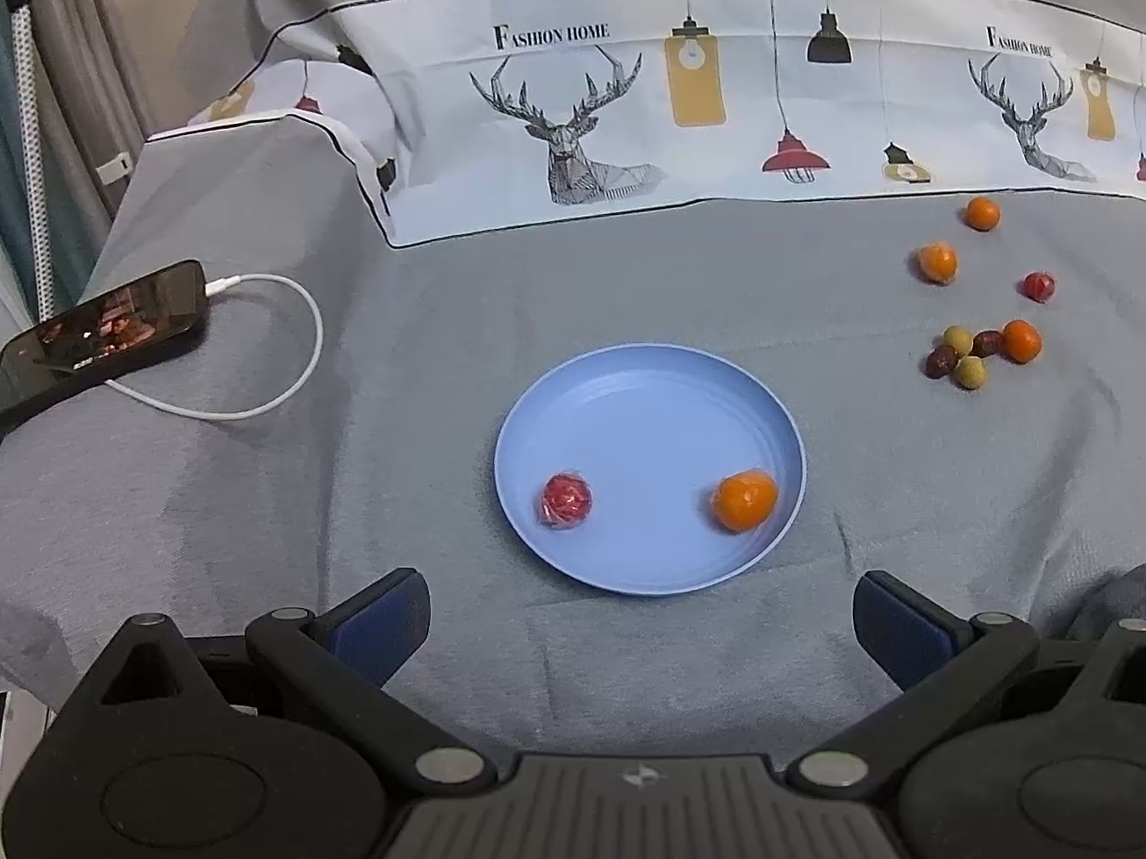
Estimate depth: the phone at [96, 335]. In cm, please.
About 27.8 centimetres
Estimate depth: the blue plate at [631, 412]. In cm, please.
About 46.1 centimetres
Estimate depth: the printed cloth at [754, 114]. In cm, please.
About 68.8 centimetres
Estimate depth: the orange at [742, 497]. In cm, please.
About 39.0 centimetres
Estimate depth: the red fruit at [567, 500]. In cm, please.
About 39.3 centimetres
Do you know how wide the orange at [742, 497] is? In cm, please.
About 4.1 centimetres
